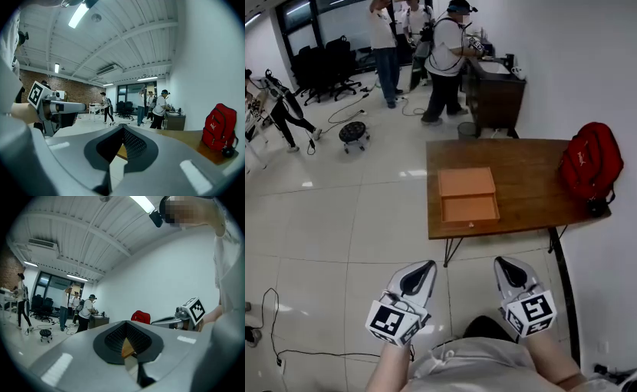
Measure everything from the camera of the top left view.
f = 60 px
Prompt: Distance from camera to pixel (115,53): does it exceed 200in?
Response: No

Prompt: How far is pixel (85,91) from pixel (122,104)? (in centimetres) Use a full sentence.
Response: The distance separating pixel (85,91) and pixel (122,104) is roughly 323.7cm.

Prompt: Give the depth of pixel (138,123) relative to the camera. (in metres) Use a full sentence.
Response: Looking through the camera, pixel (138,123) is about 2.591m away.

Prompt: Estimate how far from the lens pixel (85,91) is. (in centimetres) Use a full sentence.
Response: The distance between the lens and pixel (85,91) is 467.1cm.

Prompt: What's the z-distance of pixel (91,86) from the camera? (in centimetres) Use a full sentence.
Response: The camera is separated from pixel (91,86) by 507.7cm.

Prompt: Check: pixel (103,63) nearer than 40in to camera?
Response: No

